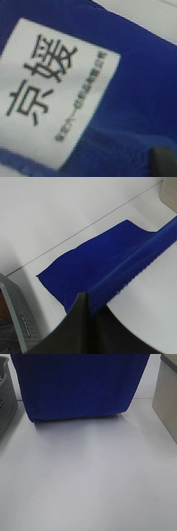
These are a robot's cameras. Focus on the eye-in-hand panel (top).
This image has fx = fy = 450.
Point 159,57 or point 161,165, farther from camera?
=> point 159,57
camera to point 154,30 distance pls
Answer in meters.
=> about 0.586 m
How far is point 154,30 to point 165,126? Answer in meters.
=> about 0.133 m
Can you estimate how far point 170,93 is from point 172,76? Answer in meters.
=> about 0.023 m
what is distance between point 84,19 and point 159,57
Answer in meters.
=> about 0.116 m
Give me the depth of point 84,19. Answer in meters.
=> about 0.603 m
what depth is point 165,126 at
Answer in meters.
=> about 0.532 m
